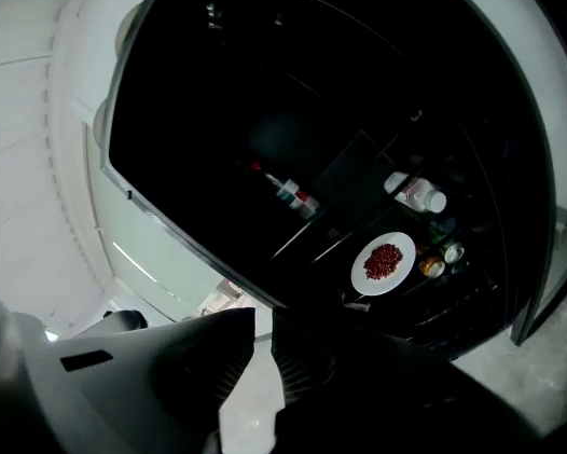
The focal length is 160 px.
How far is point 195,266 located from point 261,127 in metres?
1.19

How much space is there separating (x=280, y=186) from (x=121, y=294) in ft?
13.90

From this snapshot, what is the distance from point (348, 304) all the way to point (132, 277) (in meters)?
3.11

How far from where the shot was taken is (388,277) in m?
0.28

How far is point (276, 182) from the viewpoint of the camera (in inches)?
16.42

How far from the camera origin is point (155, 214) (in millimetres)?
210

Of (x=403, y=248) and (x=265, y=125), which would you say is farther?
(x=265, y=125)

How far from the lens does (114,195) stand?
38.51 inches

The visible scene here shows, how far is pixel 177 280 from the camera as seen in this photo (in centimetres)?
143.1

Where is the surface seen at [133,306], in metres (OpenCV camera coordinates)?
(-3.132, 1.730, 2.394)

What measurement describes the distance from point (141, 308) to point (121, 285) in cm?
70.4

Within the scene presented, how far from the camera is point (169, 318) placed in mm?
2554

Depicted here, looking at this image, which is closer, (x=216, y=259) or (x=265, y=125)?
(x=216, y=259)

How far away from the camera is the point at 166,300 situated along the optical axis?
1888mm

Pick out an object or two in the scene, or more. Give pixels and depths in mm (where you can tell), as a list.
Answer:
- plate (385,260): 314 mm
- bottle (418,194)

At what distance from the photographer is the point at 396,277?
0.27 m

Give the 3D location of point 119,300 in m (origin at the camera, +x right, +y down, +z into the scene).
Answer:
(-3.493, 1.623, 2.304)

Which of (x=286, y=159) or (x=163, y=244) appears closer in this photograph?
(x=286, y=159)
